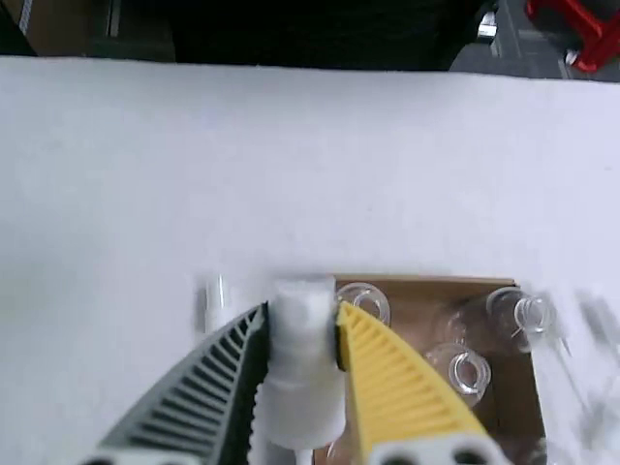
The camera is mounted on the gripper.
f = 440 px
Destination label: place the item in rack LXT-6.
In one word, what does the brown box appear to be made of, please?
Cardboard
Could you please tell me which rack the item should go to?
Rack LXT-6
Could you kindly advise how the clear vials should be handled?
Gently, to avoid breaking them
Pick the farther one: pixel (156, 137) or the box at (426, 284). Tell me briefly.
Pixel (156, 137) is further.
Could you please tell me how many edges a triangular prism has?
Nine edges
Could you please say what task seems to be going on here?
Gripping a small white-topped item
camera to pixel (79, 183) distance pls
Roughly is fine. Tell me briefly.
I'd say 366 millimetres.
